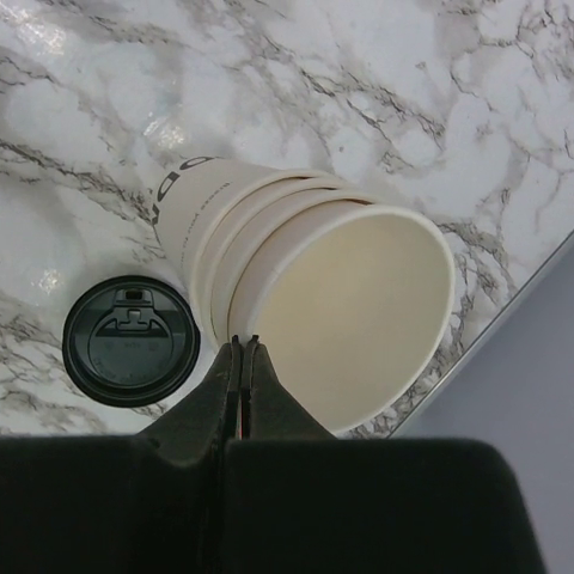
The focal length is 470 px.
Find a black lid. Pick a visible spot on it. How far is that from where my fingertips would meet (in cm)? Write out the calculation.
Where the fingertips would meet: pixel (246, 351), depth ~ 14.9 cm
Black lid: pixel (130, 334), depth ~ 33.2 cm
Ahead = object depth - fingertip depth = 33.2 - 14.9 = 18.3 cm
Right of the fingertips ~ -8.9 cm
Down from the fingertips ~ 1.2 cm
Total distance = sqrt(ahead**2 + right**2 + down**2) = sqrt(18.3**2 + (-8.9)**2 + 1.2**2) = 20.4 cm
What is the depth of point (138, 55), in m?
0.296
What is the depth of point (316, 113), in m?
0.337
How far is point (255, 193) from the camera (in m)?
0.176
